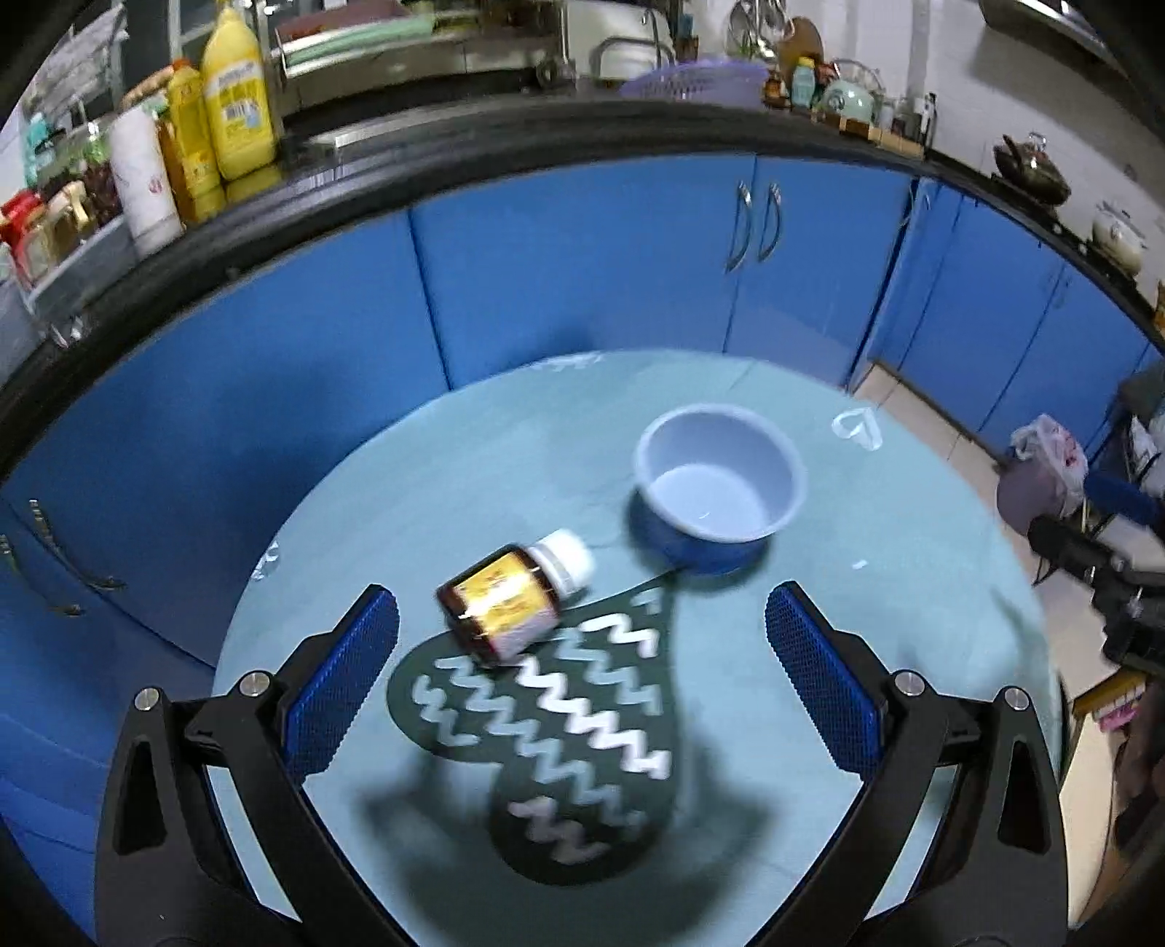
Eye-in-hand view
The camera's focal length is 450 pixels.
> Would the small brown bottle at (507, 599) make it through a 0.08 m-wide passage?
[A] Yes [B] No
[A] Yes
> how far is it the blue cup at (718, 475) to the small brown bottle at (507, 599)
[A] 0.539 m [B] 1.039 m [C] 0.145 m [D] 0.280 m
[C] 0.145 m
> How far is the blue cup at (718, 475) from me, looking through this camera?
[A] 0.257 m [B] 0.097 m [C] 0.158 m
[A] 0.257 m
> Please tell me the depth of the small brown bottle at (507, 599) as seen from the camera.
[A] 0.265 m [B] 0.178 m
[B] 0.178 m
